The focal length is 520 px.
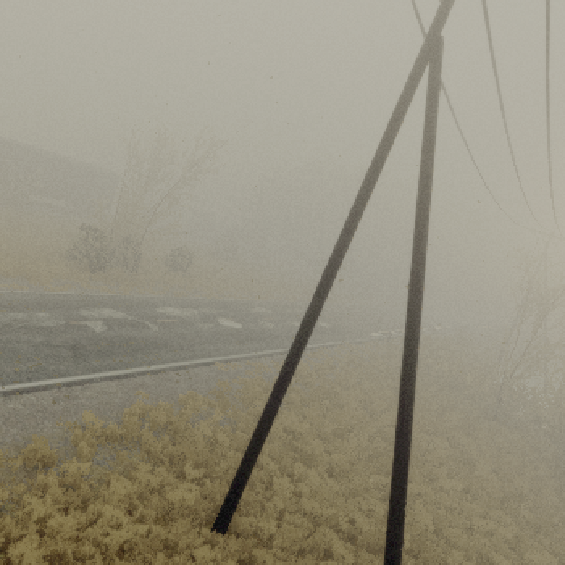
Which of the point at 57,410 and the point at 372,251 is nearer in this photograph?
the point at 57,410

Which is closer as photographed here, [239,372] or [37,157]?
[239,372]

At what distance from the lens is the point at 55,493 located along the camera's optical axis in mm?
10092

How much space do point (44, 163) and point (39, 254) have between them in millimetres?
21468

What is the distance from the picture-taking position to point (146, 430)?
44.6 feet

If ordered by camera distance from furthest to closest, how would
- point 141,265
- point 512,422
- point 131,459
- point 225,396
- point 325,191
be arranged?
1. point 325,191
2. point 141,265
3. point 512,422
4. point 225,396
5. point 131,459

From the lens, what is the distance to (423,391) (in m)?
28.7

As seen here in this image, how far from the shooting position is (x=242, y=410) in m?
18.0

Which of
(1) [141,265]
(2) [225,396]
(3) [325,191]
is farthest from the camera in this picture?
(3) [325,191]

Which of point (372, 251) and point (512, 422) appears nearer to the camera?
point (512, 422)

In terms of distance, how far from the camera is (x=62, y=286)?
23.4 m

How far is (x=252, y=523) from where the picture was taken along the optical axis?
1207cm

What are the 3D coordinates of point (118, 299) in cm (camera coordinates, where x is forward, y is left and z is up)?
(2473, 814, -82)

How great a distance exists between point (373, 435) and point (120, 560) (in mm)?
12427

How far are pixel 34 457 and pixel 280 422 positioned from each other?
29.0 feet

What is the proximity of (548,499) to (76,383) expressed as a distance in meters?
17.0

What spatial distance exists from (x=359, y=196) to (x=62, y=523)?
8125 millimetres

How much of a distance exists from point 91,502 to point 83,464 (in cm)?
77
